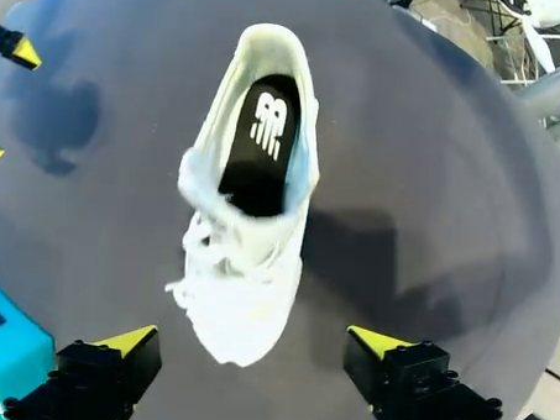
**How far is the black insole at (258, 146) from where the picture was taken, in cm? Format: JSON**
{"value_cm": 22.7}

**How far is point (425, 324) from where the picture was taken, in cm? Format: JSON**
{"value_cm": 26.6}

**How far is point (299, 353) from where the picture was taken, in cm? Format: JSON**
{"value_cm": 25.9}

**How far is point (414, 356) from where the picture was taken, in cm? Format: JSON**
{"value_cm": 6.8}

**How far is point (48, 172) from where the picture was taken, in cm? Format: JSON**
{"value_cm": 25.2}

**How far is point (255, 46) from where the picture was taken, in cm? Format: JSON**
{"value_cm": 16.1}

